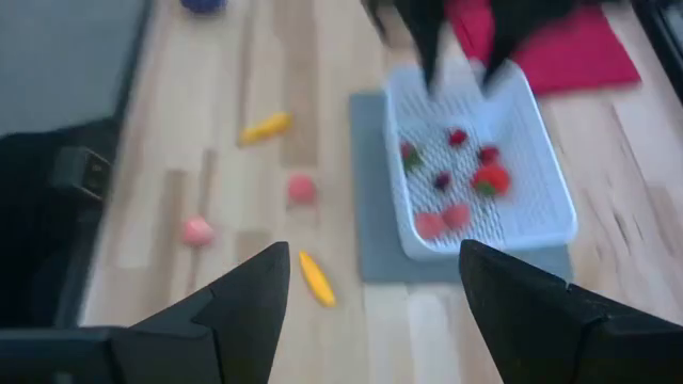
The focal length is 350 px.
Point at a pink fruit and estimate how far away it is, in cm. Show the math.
Location: (456, 213)
Edge pixels: (443, 220), (470, 213)
Size in pixels = √((470 - 443)² + (220 - 213)²) = 28 px
Physical size ≈ 2.8 cm
Distance = focal length × physical size / size in pixels = 350 × 2.8 / 28 = 35.0 cm
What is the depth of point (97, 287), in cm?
34.2
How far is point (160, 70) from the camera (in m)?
0.45
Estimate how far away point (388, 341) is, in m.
0.34
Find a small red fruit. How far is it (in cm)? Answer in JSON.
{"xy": [459, 137], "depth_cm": 40.3}
